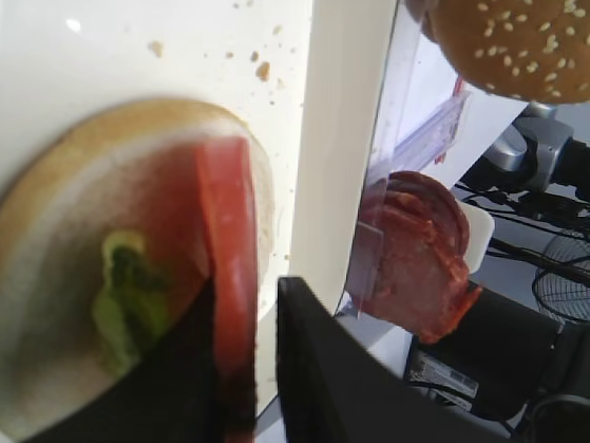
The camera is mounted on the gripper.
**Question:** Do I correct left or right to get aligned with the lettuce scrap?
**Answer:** left

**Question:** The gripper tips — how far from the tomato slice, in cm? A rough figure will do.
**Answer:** 3

